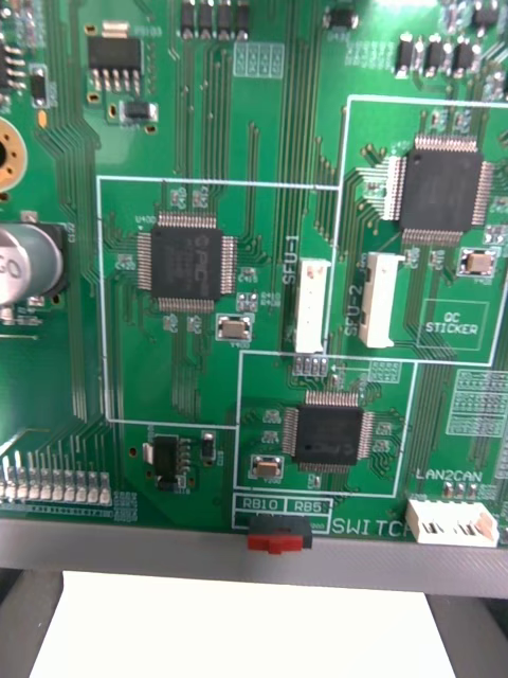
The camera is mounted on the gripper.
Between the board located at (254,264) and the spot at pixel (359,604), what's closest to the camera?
board located at (254,264)
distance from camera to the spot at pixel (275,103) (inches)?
2.1
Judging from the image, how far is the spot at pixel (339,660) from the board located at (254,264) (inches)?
11.3
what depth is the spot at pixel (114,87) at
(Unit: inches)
2.1
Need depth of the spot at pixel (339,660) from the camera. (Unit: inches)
9.9
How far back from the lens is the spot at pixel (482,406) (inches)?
2.5
